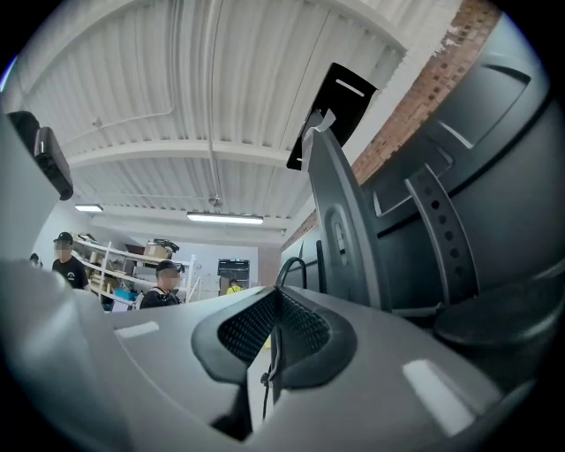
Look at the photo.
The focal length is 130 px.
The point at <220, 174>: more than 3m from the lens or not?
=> No.
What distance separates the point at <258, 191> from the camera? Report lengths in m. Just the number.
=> 1.93
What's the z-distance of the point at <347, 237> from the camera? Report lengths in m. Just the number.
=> 0.11
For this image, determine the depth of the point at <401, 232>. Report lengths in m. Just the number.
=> 0.13
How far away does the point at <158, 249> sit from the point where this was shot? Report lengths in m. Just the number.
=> 1.77
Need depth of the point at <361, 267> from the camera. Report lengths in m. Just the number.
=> 0.09
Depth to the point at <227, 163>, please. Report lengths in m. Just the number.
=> 1.47
